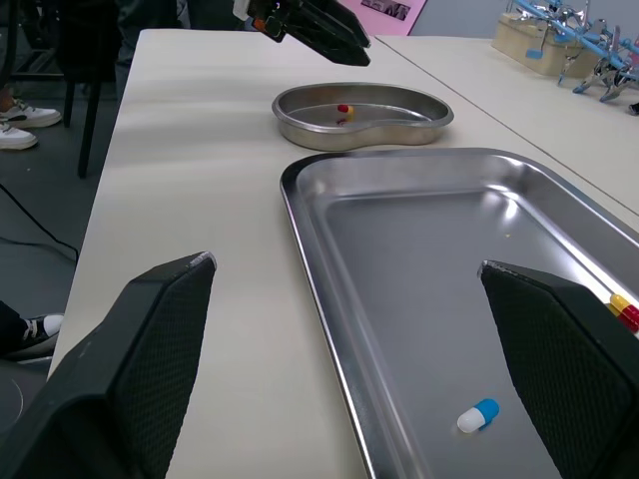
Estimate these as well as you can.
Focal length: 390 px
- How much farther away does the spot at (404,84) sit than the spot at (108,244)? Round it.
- around 28 centimetres
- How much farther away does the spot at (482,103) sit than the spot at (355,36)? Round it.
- around 16 centimetres
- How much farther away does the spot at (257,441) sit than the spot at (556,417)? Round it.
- around 8 centimetres
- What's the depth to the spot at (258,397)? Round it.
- around 16 centimetres
